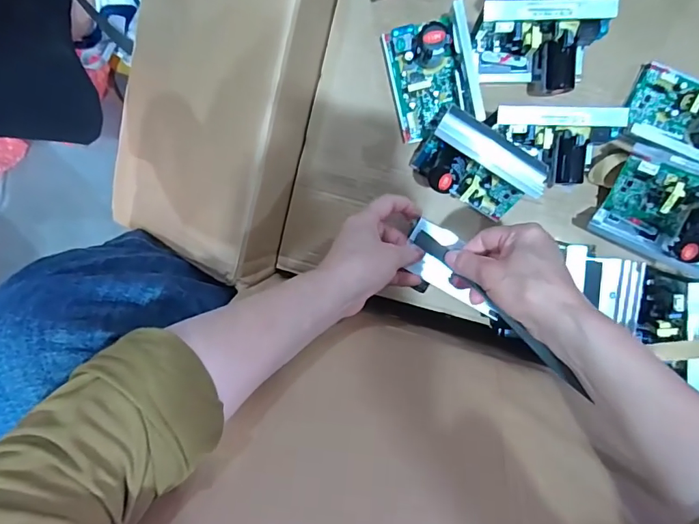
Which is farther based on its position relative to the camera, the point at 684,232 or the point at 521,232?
the point at 684,232

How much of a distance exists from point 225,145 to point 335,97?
0.138 m

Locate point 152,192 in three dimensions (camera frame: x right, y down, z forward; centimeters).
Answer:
(-22.8, -8.1, 51.8)

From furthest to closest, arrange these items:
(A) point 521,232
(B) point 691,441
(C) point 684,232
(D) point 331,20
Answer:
(D) point 331,20, (C) point 684,232, (A) point 521,232, (B) point 691,441

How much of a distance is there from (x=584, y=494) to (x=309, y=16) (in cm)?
45.4

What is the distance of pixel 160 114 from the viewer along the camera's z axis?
50.2cm

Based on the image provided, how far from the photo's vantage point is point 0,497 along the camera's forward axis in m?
0.177

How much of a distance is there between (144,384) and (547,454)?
0.284 meters

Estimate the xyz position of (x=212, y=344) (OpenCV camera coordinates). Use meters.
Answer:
(-0.081, 0.049, 0.268)

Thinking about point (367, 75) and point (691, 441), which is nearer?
point (691, 441)

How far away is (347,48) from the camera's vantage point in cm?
48.3

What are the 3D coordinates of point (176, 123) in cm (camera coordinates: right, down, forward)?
(-18.5, -14.8, 48.1)

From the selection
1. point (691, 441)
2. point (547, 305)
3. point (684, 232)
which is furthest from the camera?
point (684, 232)

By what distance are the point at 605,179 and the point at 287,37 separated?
344mm

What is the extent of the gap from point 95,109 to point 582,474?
0.572 meters

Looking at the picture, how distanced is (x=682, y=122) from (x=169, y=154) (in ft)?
1.747

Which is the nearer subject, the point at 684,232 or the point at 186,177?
the point at 684,232

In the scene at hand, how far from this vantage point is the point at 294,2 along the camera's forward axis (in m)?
0.387

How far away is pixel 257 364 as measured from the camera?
11.40 inches

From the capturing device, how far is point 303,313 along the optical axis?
0.322 meters

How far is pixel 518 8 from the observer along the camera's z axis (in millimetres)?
394

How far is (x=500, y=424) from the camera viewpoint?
0.348 metres

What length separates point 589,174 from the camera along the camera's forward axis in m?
0.476
